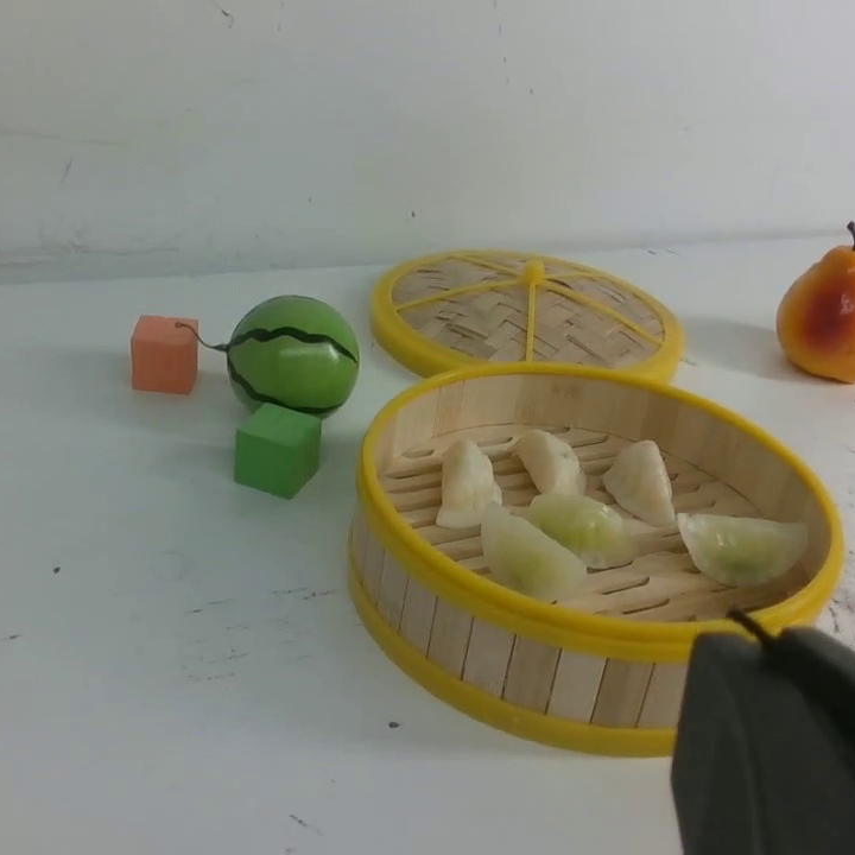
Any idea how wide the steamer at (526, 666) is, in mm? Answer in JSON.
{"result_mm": 206}

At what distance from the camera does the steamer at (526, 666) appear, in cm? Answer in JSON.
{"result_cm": 43.3}

